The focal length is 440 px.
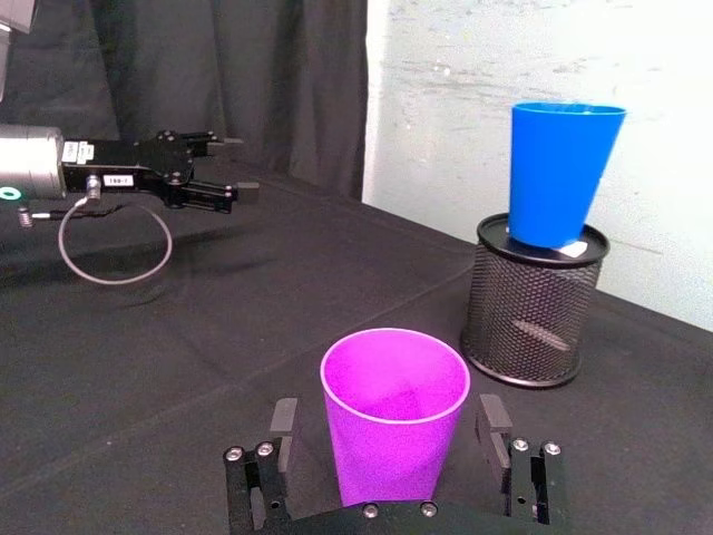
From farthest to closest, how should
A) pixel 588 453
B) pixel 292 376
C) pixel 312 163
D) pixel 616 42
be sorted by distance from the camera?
1. pixel 312 163
2. pixel 616 42
3. pixel 292 376
4. pixel 588 453

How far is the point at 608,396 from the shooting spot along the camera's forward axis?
0.969 ft

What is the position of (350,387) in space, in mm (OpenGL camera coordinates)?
(-2, -58, -213)

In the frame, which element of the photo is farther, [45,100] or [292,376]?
[45,100]

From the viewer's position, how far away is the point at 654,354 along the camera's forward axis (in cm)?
34.1

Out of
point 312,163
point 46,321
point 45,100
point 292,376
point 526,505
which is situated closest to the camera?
point 526,505

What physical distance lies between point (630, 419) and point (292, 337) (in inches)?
9.43

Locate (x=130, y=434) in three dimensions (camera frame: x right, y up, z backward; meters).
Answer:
(-0.130, -0.097, -0.253)

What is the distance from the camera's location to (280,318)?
0.374 metres

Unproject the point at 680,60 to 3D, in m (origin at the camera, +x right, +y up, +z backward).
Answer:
(0.425, 0.272, -0.570)

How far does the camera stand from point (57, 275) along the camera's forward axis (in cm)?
42.3

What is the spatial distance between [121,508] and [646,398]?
324mm

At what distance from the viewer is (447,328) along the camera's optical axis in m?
0.369

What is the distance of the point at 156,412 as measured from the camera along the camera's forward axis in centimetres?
26.9

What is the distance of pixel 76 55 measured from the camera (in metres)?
0.661

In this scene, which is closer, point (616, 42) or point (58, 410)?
point (58, 410)

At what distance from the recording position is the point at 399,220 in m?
0.609

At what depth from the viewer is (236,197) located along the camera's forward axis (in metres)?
0.383

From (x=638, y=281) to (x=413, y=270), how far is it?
0.435 meters

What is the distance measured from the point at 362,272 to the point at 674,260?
492mm

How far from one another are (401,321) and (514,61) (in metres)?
0.574

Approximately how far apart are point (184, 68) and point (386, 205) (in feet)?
1.671
